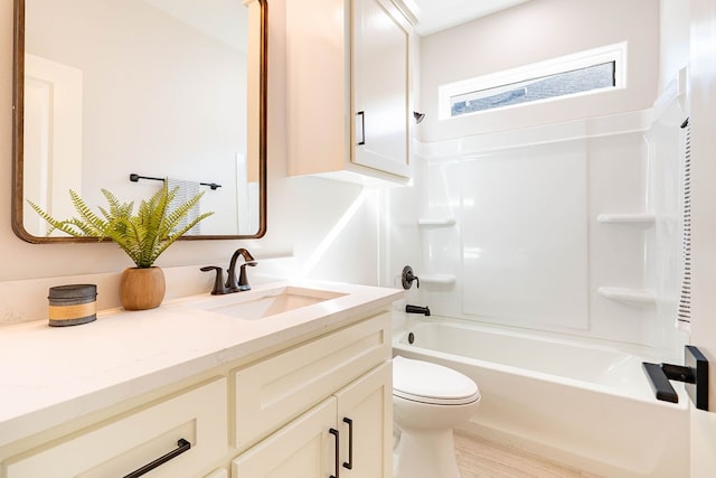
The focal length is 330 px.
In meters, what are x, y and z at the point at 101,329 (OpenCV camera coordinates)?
(-0.58, 0.20, 0.73)

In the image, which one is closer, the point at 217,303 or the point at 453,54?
the point at 217,303

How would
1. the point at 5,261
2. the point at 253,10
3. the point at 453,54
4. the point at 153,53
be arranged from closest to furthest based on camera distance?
1. the point at 5,261
2. the point at 153,53
3. the point at 253,10
4. the point at 453,54

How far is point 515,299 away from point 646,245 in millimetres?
840

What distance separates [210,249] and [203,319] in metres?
0.46

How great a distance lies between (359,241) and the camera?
200 cm

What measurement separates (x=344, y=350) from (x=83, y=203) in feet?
2.72

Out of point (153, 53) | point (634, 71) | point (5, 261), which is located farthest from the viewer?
point (634, 71)

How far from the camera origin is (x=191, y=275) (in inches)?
44.6

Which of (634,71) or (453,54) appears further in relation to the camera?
(453,54)

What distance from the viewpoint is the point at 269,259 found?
1.40 m

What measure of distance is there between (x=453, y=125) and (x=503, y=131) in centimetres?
40

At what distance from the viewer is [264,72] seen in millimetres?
1378

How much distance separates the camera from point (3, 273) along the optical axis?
2.56 ft

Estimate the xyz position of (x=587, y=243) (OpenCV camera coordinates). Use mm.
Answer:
(1541, 30, 2180)

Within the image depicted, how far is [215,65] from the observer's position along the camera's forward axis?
1.25 m

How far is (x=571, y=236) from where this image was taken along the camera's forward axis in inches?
87.7

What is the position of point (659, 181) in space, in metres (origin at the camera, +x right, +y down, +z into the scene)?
(1.75, -0.33, 1.88)

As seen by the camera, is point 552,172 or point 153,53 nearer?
point 153,53

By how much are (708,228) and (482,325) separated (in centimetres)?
221

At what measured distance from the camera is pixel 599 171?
7.06ft

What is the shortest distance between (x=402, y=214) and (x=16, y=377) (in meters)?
2.17

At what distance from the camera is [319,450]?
32.4 inches
